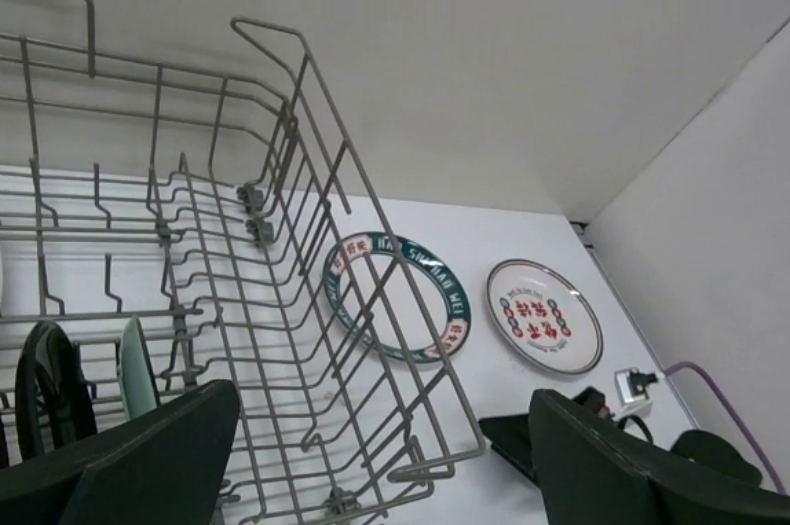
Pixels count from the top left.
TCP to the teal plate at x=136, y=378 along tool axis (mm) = 102
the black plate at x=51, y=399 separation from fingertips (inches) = 10.7
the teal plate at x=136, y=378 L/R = left
